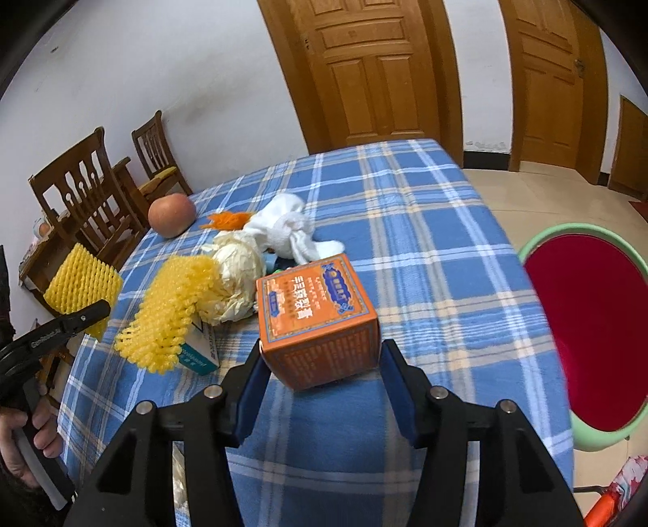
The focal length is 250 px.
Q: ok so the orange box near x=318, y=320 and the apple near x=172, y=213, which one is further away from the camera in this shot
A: the apple
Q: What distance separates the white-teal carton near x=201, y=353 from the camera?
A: 15.0 centimetres
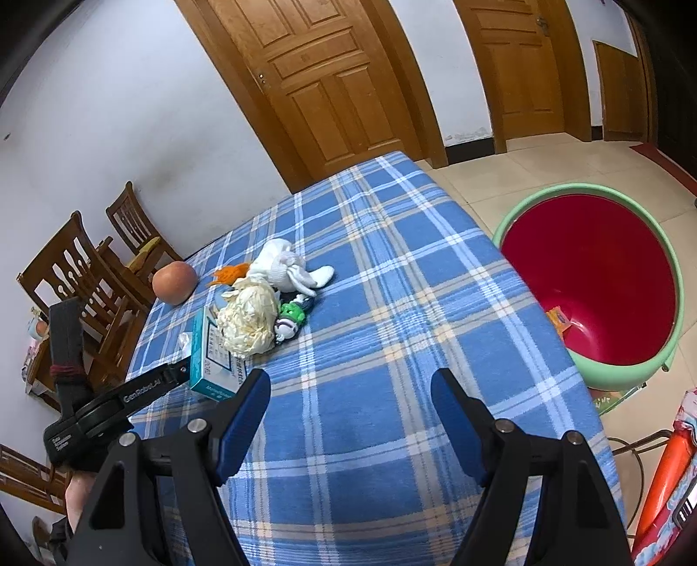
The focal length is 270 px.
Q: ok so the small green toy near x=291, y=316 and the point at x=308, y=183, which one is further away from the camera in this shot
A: the point at x=308, y=183
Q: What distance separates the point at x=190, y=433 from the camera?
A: 6.5 centimetres
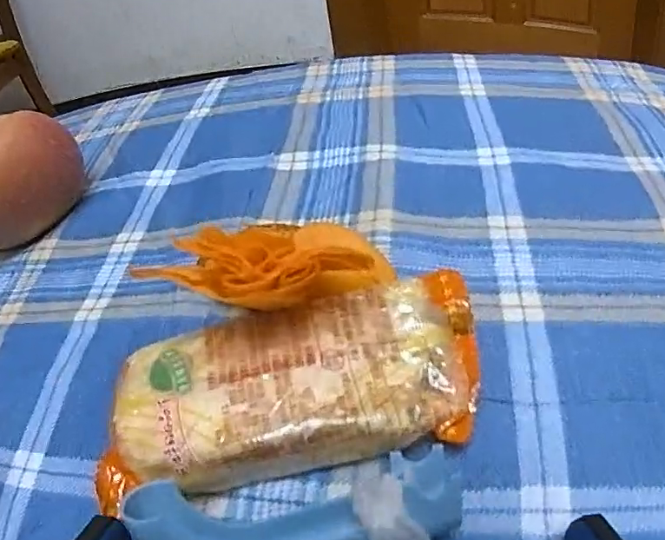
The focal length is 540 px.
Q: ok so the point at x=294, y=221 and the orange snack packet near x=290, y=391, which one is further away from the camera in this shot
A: the point at x=294, y=221
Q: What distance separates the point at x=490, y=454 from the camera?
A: 12.3 centimetres
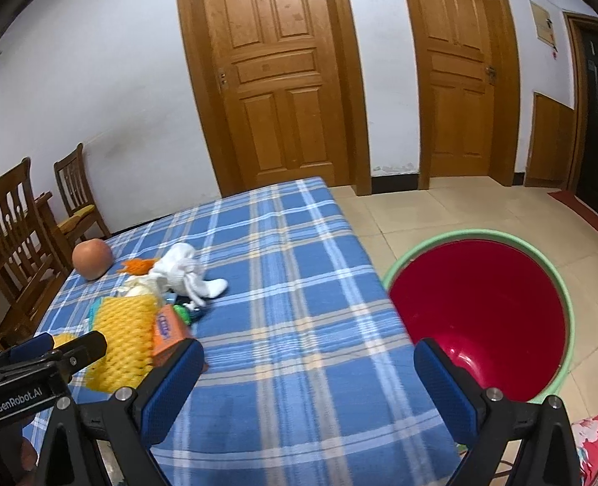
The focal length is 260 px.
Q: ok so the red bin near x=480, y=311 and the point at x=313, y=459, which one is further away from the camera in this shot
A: the red bin near x=480, y=311
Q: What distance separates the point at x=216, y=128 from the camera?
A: 141.7 centimetres
